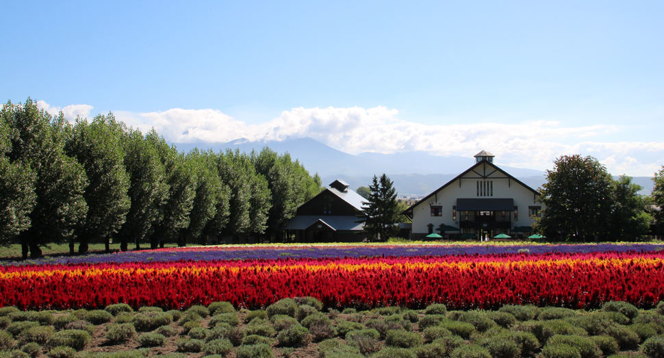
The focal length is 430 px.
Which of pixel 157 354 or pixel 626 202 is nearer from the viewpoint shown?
pixel 157 354

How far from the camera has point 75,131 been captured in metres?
30.4

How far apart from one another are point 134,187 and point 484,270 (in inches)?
1127

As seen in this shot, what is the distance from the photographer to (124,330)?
7.63 metres

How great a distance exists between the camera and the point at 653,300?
951 cm

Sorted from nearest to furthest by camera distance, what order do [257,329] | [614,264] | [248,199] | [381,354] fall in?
1. [381,354]
2. [257,329]
3. [614,264]
4. [248,199]

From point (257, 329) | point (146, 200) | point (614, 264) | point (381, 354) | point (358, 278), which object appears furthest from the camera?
point (146, 200)

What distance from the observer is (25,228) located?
23.8 meters

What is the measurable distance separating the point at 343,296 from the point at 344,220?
5097 cm

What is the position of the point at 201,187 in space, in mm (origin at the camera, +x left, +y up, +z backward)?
(12743, -803, -42094)

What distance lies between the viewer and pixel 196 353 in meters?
6.96

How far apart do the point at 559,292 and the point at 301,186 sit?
62.7 metres

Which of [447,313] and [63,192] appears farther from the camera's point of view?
[63,192]

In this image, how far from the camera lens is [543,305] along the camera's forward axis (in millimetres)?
9734

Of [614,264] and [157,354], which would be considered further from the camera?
[614,264]

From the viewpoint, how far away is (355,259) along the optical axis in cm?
1825

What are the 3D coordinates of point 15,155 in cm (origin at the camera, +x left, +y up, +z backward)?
(1865, 141, -2538)

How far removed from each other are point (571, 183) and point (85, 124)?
128 ft

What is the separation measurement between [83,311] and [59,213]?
19.3m

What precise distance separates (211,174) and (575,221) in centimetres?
3445

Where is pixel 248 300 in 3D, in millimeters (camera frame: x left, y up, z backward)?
(1954, -2840, -10039)

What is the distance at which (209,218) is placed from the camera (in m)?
44.4

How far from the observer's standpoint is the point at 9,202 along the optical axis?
73.3 ft
